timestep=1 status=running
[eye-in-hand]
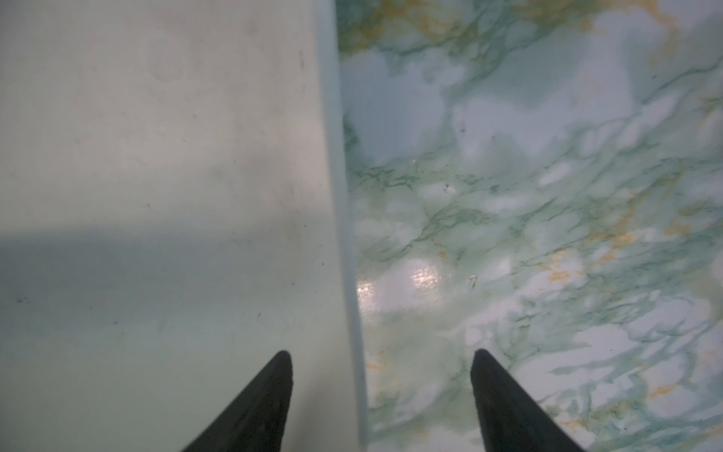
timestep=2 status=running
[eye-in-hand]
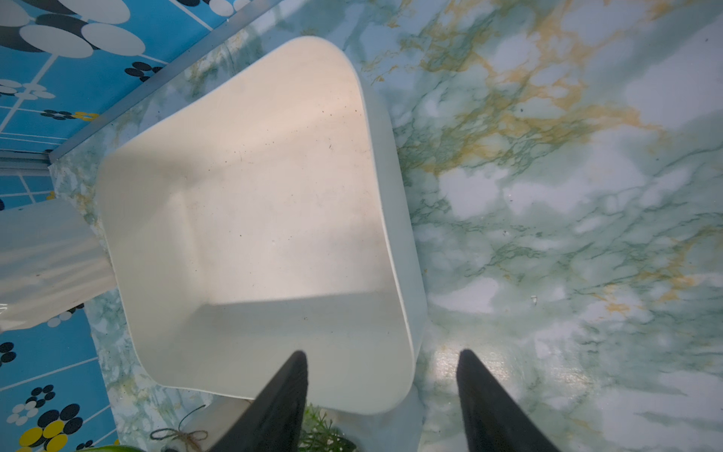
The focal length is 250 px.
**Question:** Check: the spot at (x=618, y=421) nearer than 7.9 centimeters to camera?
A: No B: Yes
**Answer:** A

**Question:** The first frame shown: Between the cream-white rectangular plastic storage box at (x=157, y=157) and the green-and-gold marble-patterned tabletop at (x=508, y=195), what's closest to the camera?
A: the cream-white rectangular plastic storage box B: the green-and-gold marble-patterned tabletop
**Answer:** A

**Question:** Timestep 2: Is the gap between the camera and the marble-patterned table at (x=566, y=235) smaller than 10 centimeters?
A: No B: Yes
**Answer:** A

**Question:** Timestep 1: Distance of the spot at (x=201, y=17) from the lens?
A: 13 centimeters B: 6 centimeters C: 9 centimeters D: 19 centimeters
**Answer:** C

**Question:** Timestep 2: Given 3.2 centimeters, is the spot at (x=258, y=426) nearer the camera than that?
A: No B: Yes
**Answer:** A

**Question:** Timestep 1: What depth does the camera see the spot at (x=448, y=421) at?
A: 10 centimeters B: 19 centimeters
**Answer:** B

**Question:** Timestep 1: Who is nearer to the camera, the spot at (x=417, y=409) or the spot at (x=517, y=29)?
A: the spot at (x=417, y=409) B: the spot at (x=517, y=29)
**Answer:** B

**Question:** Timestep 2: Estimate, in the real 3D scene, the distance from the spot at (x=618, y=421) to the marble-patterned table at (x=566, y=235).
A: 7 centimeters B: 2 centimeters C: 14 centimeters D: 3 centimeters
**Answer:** C

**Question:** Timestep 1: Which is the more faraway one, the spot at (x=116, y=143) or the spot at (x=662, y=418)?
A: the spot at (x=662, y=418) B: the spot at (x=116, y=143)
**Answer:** A

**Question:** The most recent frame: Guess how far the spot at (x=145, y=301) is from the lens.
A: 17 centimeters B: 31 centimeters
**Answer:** B

